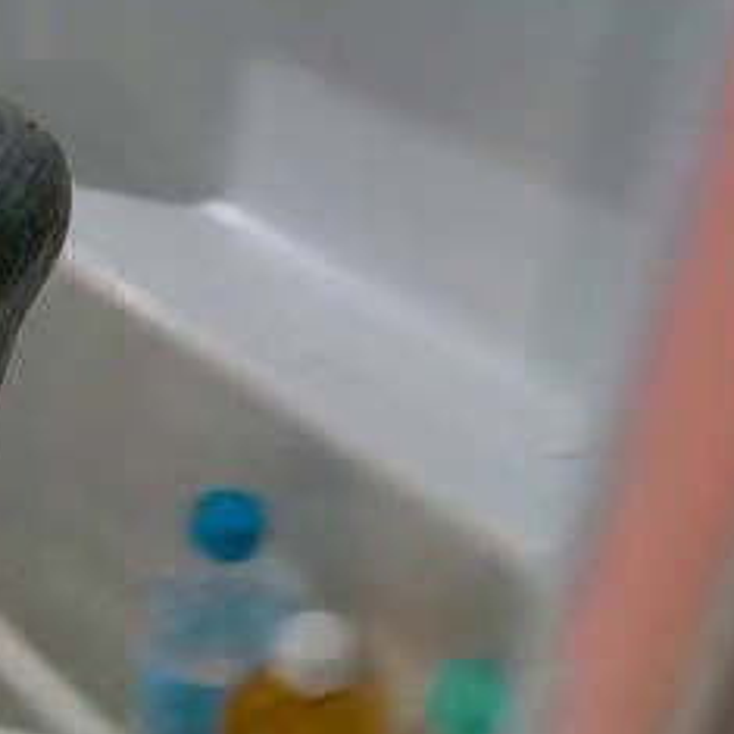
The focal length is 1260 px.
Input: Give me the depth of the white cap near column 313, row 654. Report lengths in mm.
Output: It's about 466 mm away.
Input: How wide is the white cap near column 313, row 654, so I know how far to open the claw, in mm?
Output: Just about 32 mm.
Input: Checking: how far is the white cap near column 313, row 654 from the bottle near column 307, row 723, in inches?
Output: I'd say 1.0 in.
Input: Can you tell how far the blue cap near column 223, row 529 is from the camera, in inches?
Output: The depth is 19.2 in.
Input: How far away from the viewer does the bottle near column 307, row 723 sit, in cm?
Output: It's 46.8 cm away.
